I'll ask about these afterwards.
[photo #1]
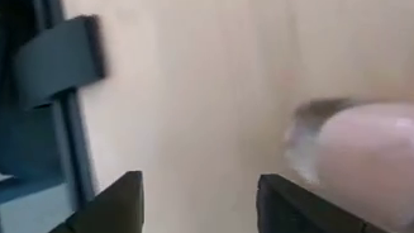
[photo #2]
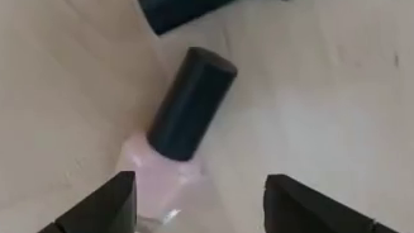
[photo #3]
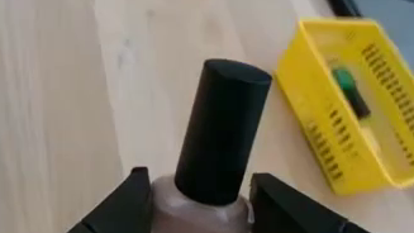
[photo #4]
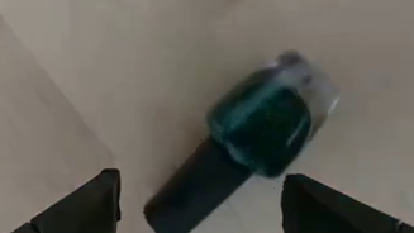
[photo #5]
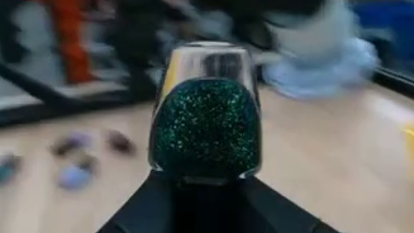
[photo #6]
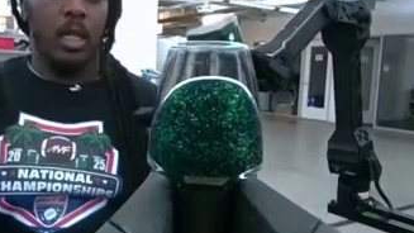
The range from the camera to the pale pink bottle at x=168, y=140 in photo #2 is 116 mm.
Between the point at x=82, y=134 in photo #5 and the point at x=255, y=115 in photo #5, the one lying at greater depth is the point at x=82, y=134 in photo #5.
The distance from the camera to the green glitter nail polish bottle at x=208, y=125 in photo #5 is 91 mm.
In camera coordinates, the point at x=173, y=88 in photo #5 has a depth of 94 mm.
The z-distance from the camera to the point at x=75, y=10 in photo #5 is 2434 mm.
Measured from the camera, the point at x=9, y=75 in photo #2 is 123 mm away.
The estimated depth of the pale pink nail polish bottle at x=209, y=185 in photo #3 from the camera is 95 mm.
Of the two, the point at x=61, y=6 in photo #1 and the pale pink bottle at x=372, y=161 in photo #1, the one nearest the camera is the pale pink bottle at x=372, y=161 in photo #1.
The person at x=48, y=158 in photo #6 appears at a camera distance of 605 mm.
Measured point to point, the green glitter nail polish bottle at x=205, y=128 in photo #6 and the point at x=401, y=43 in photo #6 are 6397 mm apart.
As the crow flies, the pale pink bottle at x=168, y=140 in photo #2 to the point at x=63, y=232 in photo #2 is 51 mm.
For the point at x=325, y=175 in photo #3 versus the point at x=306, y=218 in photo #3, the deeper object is the point at x=325, y=175 in photo #3.
